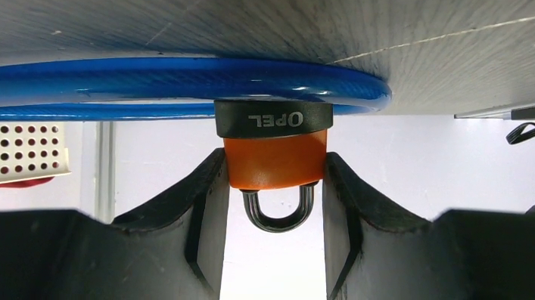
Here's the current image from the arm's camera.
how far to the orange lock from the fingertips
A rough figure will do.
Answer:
Approximately 29 millimetres.
